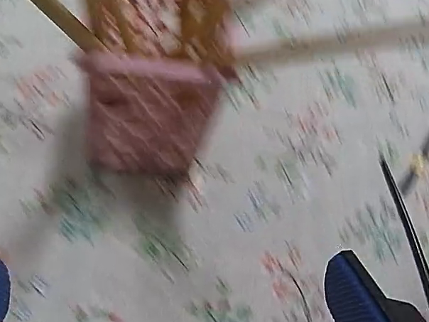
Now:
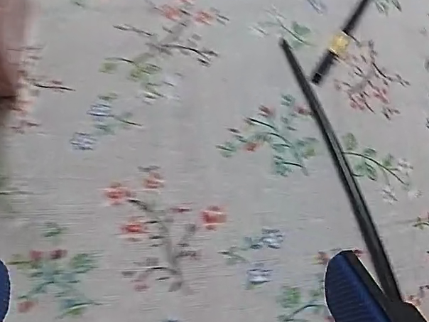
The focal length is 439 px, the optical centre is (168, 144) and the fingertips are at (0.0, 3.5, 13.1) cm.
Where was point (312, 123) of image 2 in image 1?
[400, 222]
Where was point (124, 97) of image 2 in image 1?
[272, 189]
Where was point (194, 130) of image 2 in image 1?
[322, 220]
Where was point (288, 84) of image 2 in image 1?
[384, 191]
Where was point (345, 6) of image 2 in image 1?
[422, 132]
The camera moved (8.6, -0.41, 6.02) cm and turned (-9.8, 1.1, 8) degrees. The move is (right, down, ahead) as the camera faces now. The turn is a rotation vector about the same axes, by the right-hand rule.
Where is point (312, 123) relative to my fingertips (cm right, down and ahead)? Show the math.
Same point in image 1: (400, 222)
Lens distortion: too large to triangulate
Depth by eye ~ 22.4 cm
Right of the camera ~ 7.7 cm
Down from the camera ~ -1.1 cm
From the fingertips = (right, down, depth) - fingertips = (7.7, -1.1, 22.4) - (0.0, 3.5, 13.1) = (7.7, -4.6, 9.3) cm
Between the fingers? no
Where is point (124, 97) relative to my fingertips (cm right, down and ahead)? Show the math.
Same point in image 1: (272, 189)
Lens distortion: small
Without the rotation = (272, 189) rotated by (9.8, -1.1, -8) degrees = (263, 100)
Shift in x = 263 - 124 = 139 px
Pixels from centre = 263 - 168 = 95 px
Depth = (focal length * move right - pixels from centre * move ahead) / shift = (439 * 8.6 - 95 * 6.02) / 139 = (3775.4 - 571.9) / 139 = 3203.5 / 139 = 23.0 cm
Right of the camera = (x - centre x) * depth / focal length = (124 - 168) * 23.0 / 439 = -2.3 cm
Down from the camera = (y - centre y) * depth / focal length = (97 - 144) * 23.0 / 439 = -2.5 cm
From the fingertips = (right, down, depth) - fingertips = (-2.3, -2.5, 23.0) - (0.0, 3.5, 13.1) = (-2.3, -6.0, 9.9) cm
Between the fingers? no
